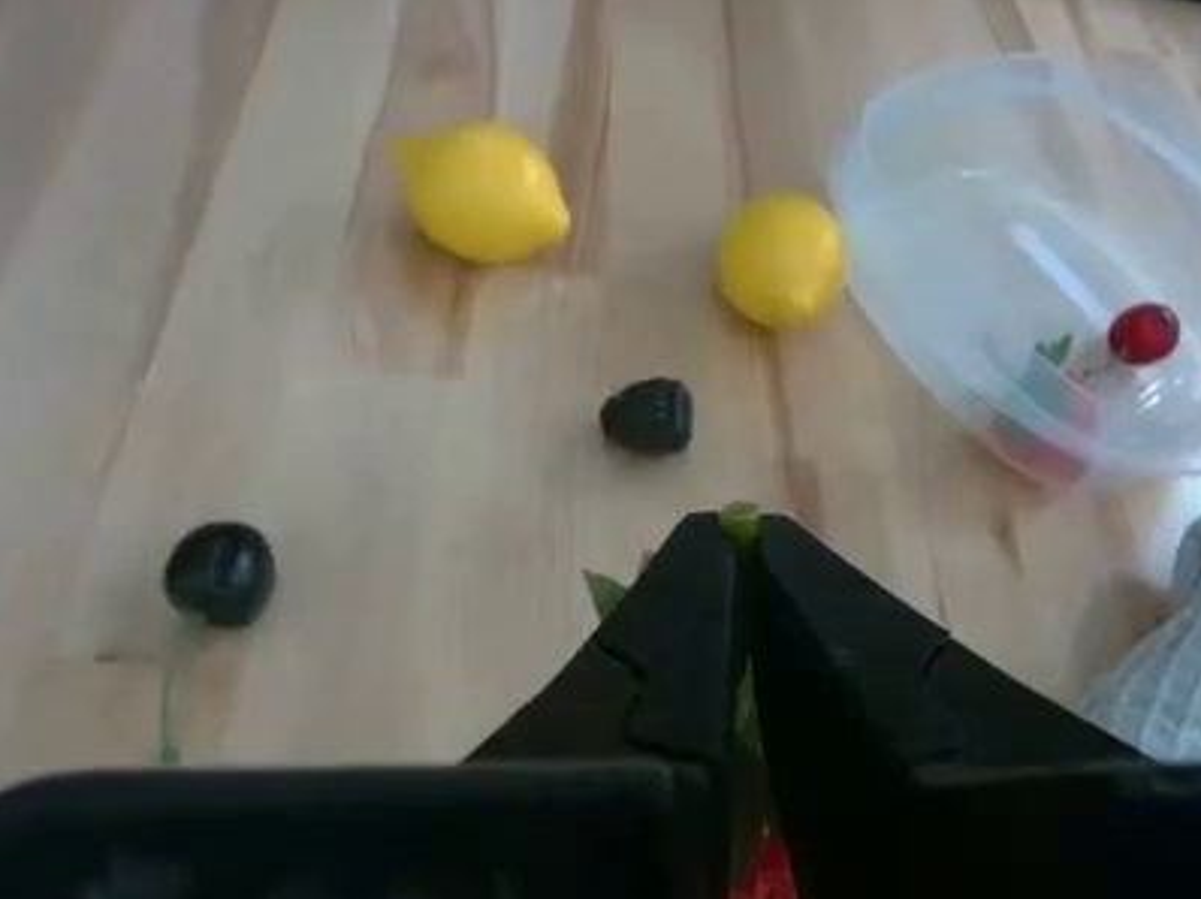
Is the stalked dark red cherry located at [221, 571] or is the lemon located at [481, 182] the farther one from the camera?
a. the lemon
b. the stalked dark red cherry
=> a
